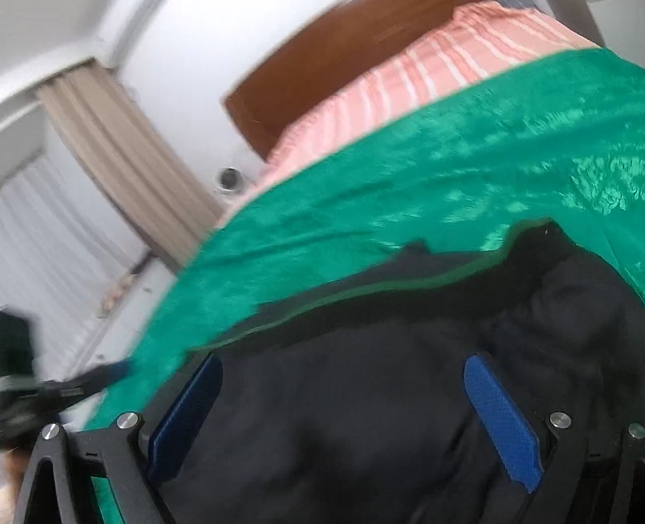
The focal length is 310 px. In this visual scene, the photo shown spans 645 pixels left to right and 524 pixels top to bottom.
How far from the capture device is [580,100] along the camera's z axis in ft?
0.993

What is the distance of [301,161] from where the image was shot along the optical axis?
1190 millimetres

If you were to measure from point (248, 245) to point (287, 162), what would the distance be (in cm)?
68.9

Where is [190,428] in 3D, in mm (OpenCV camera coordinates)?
(-43, 52, 84)

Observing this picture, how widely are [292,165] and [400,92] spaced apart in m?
0.519

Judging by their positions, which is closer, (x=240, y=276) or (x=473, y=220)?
(x=473, y=220)

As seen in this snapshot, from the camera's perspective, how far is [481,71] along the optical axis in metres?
0.775

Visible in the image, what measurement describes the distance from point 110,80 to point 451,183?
263.1 cm

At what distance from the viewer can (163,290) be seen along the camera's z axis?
78.28 inches

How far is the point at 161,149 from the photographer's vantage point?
2038 millimetres

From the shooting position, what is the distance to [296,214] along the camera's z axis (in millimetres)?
685

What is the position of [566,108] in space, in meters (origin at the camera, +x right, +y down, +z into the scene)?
(0.347, -0.226, 0.314)

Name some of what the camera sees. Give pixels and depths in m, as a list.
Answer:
- bedspread [541,161]: 0.275 m

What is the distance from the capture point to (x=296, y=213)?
69.2 cm

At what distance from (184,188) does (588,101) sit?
2.337 m

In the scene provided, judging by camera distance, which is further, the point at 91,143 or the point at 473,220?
the point at 91,143

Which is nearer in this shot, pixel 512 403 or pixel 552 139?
pixel 512 403

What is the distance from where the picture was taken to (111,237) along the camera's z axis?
2.169 metres
